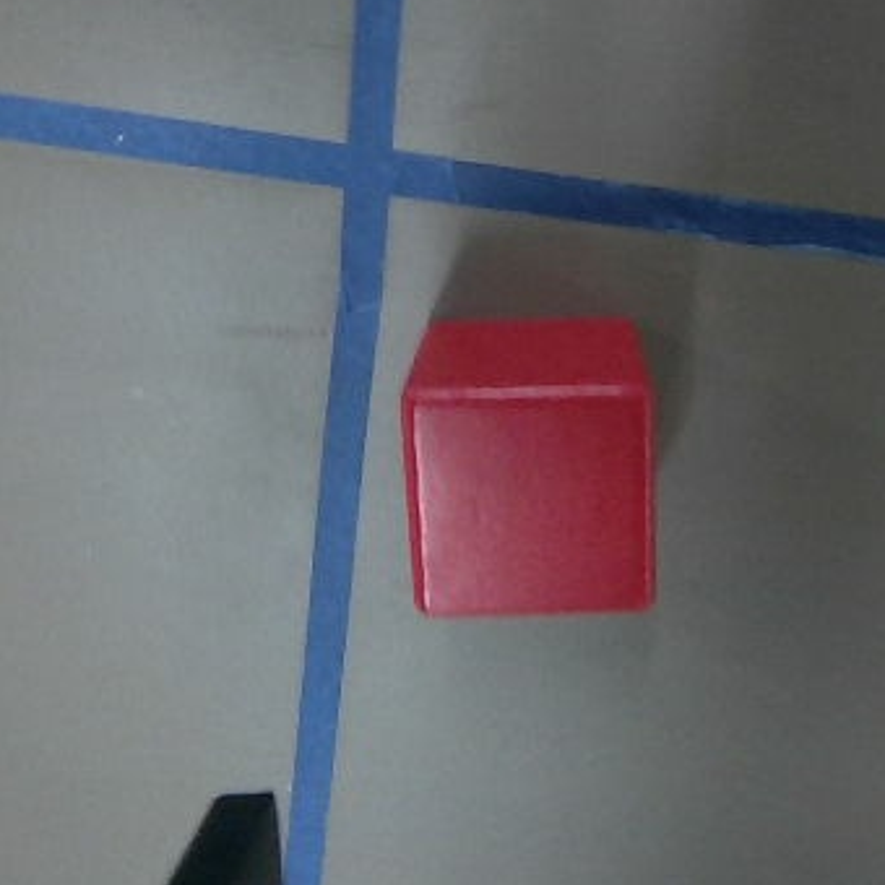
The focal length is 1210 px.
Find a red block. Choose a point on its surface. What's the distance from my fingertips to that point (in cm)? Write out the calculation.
Where the fingertips would meet: pixel (639, 812), depth ≈ 16.0 cm
Red block: pixel (524, 412), depth ≈ 23.2 cm
Forward = object depth - fingertip depth = 23.2 - 16.0 = 7.2 cm
Right of the fingertips ≈ -1.6 cm
Down from the fingertips ≈ -5.1 cm
Straight-line distance = sqrt(forward^2 + right^2 + down^2) = sqrt(7.2^2 + (-1.6)^2 + (-5.1)^2) = 9.0 cm
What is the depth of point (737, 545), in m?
0.295
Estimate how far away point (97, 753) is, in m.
0.316
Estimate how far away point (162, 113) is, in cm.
26.4
